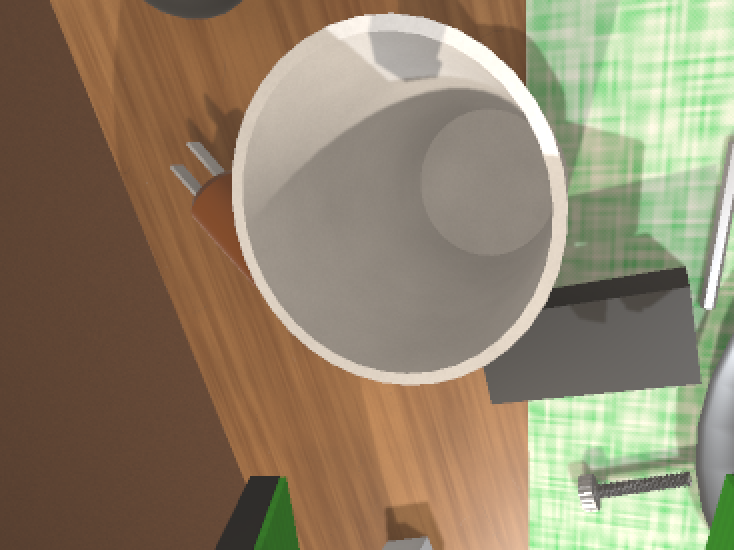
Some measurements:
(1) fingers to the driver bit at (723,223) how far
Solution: 13.1 cm.
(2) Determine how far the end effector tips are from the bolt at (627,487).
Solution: 12.6 cm.
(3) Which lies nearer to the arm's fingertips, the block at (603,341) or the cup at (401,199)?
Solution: The block.
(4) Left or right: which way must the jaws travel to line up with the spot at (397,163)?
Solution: Left.
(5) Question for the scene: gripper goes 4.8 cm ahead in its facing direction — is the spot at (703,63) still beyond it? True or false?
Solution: True.
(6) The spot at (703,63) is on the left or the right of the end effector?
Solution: Right.
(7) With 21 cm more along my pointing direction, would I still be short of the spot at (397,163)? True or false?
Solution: False.
